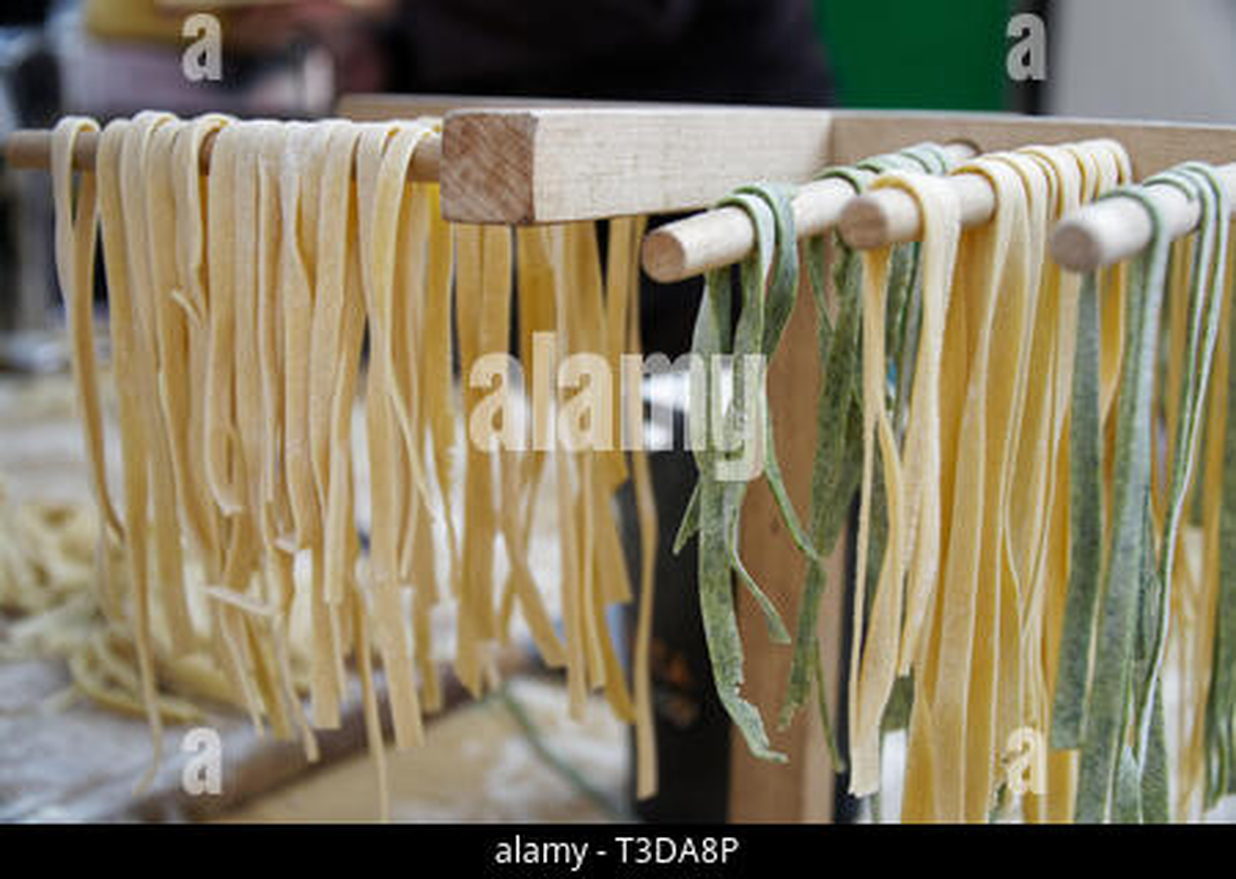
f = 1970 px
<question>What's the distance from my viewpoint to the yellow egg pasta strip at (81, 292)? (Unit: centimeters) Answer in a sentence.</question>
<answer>The z-distance from the camera to the yellow egg pasta strip at (81, 292) is 80.5cm.</answer>
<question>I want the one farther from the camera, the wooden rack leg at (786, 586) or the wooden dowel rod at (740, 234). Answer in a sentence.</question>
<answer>Of the wooden rack leg at (786, 586) and the wooden dowel rod at (740, 234), the camera is farther from the wooden rack leg.</answer>
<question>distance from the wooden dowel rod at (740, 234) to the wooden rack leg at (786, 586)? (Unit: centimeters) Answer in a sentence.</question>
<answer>The vector from the wooden dowel rod at (740, 234) to the wooden rack leg at (786, 586) has a length of 24.8cm.</answer>
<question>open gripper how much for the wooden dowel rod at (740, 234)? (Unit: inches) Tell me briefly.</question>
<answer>The wooden dowel rod at (740, 234) has a width of 0.5in.</answer>
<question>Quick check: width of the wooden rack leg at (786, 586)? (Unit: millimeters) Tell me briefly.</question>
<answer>In reality, the wooden rack leg at (786, 586) is 43mm wide.</answer>
